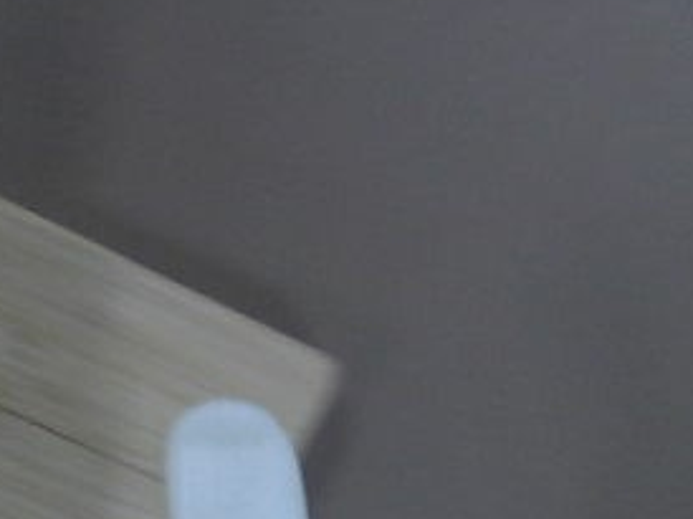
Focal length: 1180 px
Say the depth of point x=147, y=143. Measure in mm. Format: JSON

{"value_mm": 227}

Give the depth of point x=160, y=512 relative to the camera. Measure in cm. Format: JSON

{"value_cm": 22}

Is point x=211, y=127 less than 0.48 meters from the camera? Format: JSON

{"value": true}

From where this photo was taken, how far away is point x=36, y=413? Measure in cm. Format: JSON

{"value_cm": 21}

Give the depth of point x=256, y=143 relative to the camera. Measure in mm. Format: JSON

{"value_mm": 234}

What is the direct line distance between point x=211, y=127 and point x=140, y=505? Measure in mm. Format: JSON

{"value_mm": 74}

